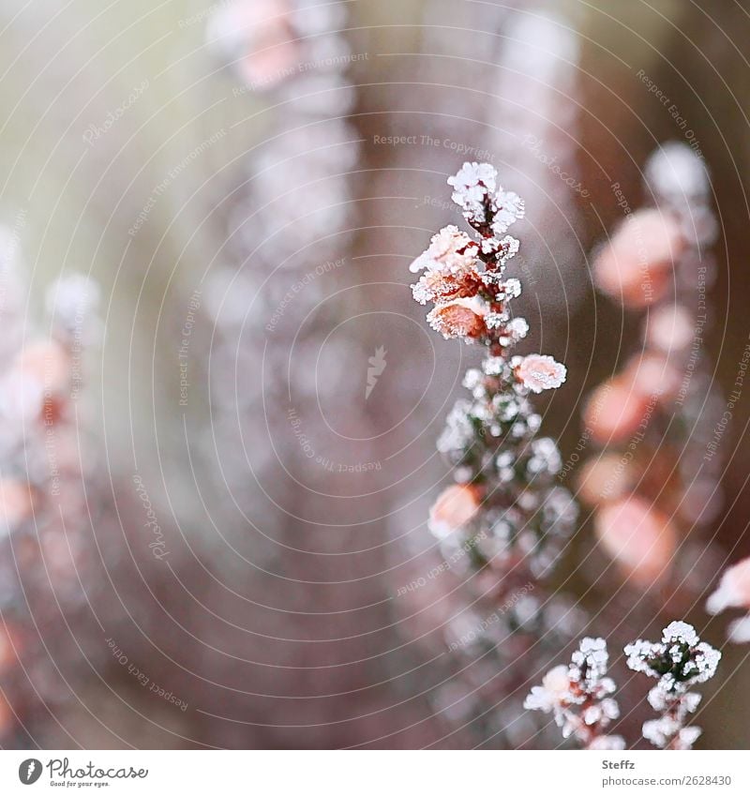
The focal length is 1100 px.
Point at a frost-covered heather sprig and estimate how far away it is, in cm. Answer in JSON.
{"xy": [659, 382], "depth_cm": 7.4}
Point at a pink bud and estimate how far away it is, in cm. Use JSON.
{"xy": [637, 539], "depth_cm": 7.4}
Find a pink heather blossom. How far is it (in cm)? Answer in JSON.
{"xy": [639, 258], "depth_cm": 7.3}
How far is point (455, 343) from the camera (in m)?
0.073
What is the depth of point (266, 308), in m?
0.073
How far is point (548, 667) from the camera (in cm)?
7.4
